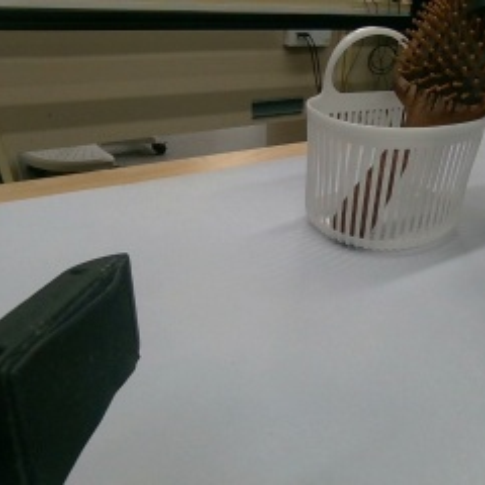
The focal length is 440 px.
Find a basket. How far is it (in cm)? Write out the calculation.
Pixel: (386, 170)
Edge pixels: (308, 119), (469, 167)
Apparent span = √((469 − 308)² + (167 − 119)²) = 168 px
Physical span ≈ 11.7 cm
Depth = focal length × physical span / apparent span = 440 × 11.7 / 168 = 30.6 cm
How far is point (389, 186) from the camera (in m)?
0.284
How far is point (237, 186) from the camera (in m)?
0.407
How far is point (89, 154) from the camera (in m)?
1.769
